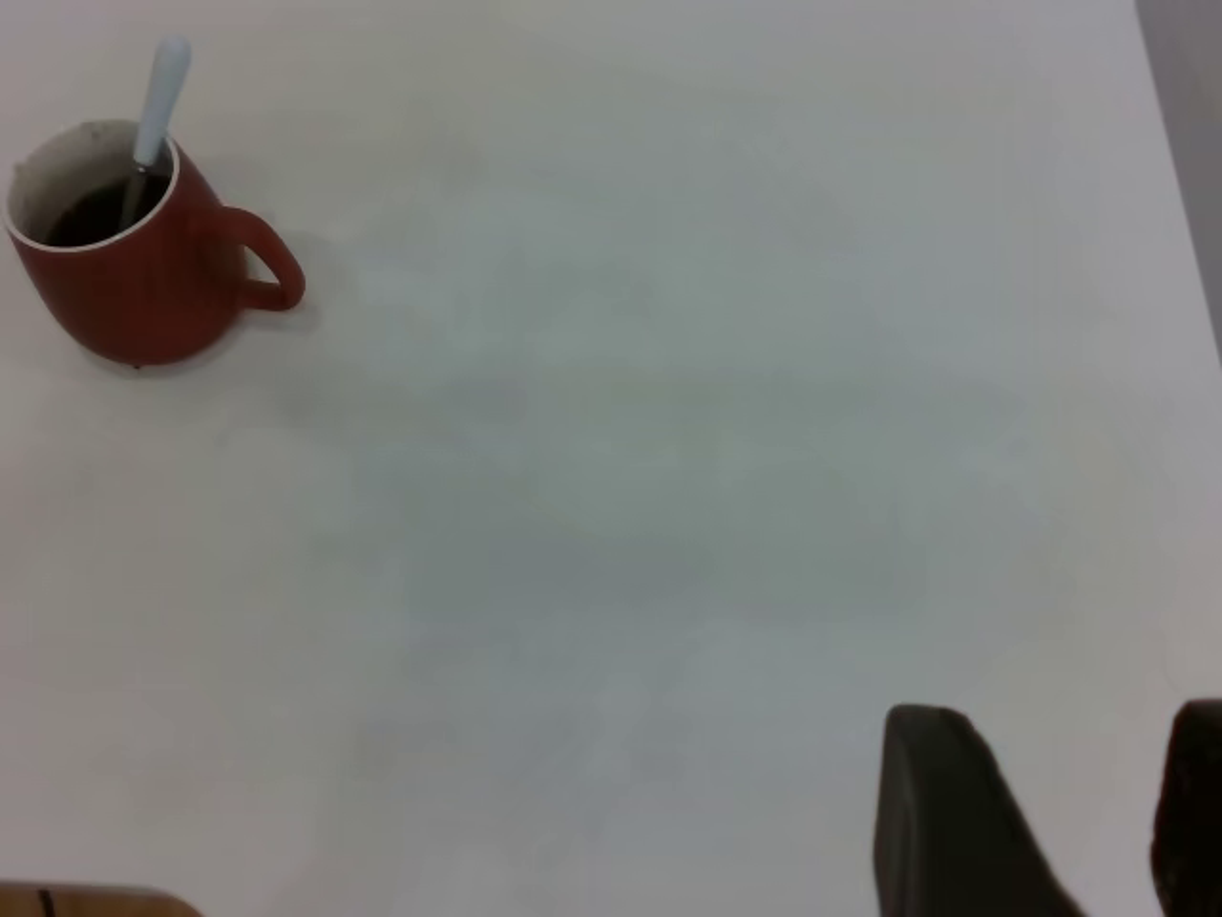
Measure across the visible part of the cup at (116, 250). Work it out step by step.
True span ≈ 8.7 cm
Edges: (38, 290), (216, 201)
Span in the image = √((216 − 38)² + (290 − 201)²) = 199 px
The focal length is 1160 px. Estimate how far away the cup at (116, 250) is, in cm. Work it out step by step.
Depth = focal length × true span ÷ span in the image = 1160 × 8.7 ÷ 199 = 50.7 cm
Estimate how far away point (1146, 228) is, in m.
0.59
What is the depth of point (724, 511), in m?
0.52
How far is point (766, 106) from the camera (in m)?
0.64
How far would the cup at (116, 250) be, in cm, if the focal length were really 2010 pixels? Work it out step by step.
Depth = focal length × true span ÷ span in the image = 2010 × 8.7 ÷ 199 = 87.9 cm
